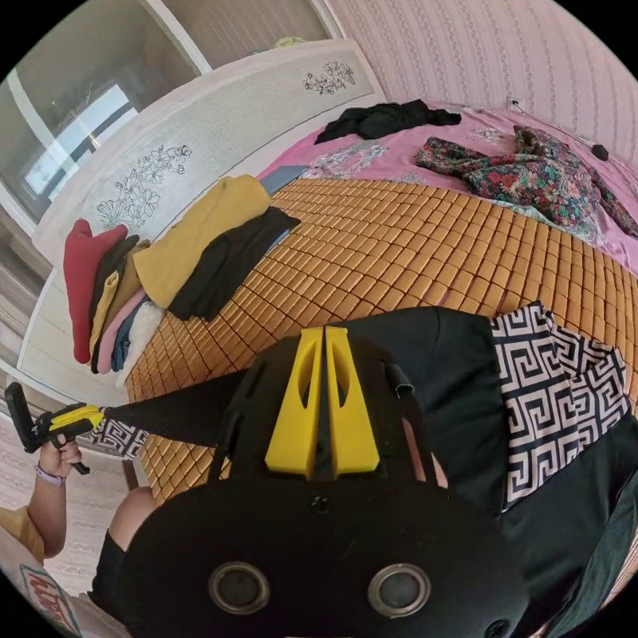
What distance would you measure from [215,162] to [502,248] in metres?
0.928

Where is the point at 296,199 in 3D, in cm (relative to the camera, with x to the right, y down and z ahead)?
(-6.3, -32.8, 56.8)

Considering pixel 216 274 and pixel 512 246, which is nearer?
pixel 512 246

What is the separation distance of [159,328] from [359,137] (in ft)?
3.192

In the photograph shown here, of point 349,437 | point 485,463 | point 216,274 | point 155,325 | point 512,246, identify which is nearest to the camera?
point 349,437

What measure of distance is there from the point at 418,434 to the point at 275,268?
0.409m

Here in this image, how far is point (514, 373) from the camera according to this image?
0.174 metres

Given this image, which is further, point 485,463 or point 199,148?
point 199,148

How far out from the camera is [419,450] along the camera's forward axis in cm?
5.8

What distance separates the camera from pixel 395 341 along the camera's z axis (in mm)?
242

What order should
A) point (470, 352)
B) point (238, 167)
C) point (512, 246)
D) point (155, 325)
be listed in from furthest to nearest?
point (238, 167)
point (155, 325)
point (512, 246)
point (470, 352)

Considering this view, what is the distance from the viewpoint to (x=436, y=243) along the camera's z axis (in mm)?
314

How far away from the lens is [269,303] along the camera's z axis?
0.385m

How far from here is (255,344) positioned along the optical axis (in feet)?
1.141

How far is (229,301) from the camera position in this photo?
1.440 ft

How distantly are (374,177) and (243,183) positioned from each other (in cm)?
31.8

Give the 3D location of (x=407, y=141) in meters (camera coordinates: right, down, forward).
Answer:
(0.286, -0.582, 0.565)

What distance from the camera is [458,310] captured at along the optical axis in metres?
0.242

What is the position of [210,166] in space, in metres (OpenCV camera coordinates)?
(-0.410, -0.577, 0.676)

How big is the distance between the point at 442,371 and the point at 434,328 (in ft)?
0.164

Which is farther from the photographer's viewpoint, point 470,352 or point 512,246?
point 512,246

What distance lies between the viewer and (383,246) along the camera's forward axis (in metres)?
0.349

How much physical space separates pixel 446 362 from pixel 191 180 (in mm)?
935
